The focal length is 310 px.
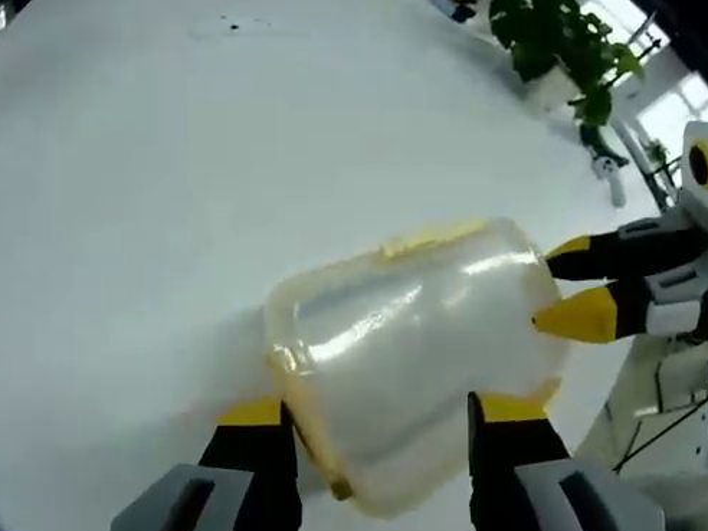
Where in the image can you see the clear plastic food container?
(415, 354)

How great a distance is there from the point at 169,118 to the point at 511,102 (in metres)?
0.549

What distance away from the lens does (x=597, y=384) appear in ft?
0.900

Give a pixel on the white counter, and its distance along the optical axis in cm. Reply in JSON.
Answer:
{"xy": [133, 194], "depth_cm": 16.8}

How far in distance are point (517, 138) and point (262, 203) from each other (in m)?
0.403

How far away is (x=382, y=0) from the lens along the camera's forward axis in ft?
1.485

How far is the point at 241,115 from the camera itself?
0.732ft

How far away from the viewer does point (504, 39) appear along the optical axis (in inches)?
18.31

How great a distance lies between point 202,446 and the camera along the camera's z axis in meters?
0.135

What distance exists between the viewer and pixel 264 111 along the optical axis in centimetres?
23.4

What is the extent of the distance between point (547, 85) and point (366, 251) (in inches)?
20.89

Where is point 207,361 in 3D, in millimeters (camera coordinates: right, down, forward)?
(-85, 55, 155)

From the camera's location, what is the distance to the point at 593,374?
0.277 m

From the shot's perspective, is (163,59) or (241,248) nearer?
(241,248)

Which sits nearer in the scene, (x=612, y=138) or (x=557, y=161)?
(x=557, y=161)

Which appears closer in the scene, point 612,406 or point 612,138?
point 612,138

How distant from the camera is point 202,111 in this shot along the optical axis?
0.211 m

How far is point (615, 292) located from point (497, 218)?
7.52 inches

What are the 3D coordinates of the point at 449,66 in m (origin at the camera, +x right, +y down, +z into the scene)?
(0.151, -0.329, 0.409)
